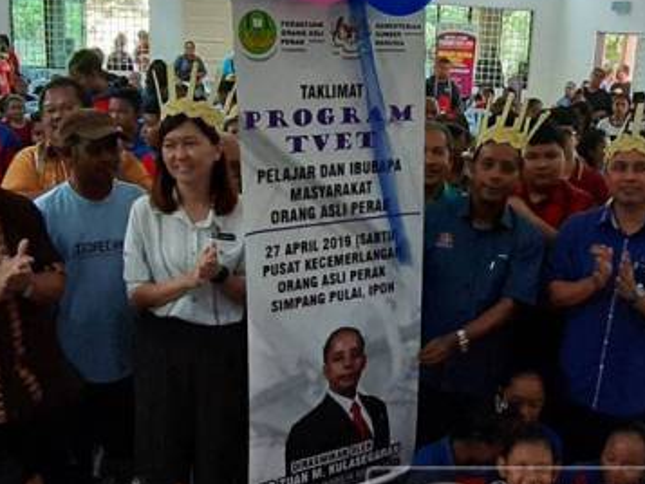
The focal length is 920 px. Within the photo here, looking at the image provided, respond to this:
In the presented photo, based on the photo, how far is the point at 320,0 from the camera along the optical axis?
7.36 ft

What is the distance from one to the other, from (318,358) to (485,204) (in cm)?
71

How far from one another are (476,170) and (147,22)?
1268 centimetres

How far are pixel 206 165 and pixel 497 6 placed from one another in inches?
577

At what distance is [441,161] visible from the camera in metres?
2.93

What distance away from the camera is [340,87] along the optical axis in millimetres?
2335

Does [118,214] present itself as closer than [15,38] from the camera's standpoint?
Yes

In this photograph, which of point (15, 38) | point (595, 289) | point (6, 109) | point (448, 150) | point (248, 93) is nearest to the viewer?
point (248, 93)

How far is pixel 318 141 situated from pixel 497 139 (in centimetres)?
67

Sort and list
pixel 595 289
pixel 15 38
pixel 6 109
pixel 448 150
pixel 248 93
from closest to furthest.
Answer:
pixel 248 93 < pixel 595 289 < pixel 448 150 < pixel 6 109 < pixel 15 38

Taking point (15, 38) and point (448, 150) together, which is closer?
point (448, 150)

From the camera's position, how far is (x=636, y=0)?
13154 mm

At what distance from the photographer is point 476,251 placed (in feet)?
8.86

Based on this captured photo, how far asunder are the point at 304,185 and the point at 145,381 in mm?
744

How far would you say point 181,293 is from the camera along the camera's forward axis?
2328mm

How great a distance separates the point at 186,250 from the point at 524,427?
1.02 m

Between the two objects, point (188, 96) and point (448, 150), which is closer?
point (188, 96)

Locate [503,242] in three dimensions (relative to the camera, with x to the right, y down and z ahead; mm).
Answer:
(523, 4, 2695)

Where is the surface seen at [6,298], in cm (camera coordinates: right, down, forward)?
(-78, 14, 221)

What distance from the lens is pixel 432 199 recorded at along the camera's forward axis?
9.47 feet

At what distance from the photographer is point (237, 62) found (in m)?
2.17

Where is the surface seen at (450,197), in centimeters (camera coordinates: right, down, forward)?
(39, -13, 281)

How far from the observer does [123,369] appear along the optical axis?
2.75 metres
